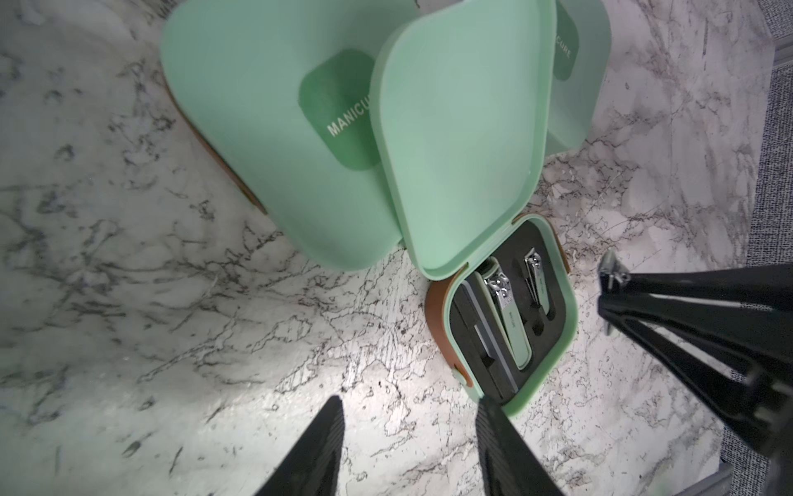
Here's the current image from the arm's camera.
What is the remaining forward travel for the fingers to reach the lid at (461, 78)? Answer: 6.0 cm.
wrist cam: the lid at (461, 78) above or below the jaws' center line, how far Answer: Up 9.6 cm.
Camera view: the small clipper at (533, 261) left or right of the gripper? Answer: Right.
